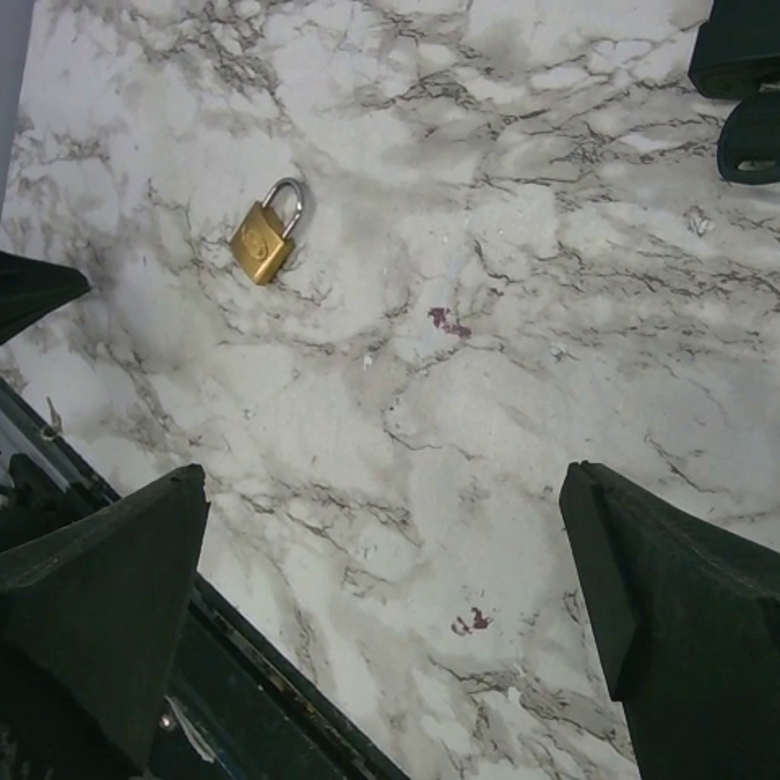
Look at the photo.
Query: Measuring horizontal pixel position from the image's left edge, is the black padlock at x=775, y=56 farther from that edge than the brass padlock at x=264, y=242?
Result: Yes.
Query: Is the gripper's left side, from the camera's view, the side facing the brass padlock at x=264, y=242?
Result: Yes.
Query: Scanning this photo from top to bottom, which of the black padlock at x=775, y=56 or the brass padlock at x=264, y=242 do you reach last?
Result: The brass padlock.
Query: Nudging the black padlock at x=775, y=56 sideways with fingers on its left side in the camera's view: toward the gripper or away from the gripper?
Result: Away from the gripper.
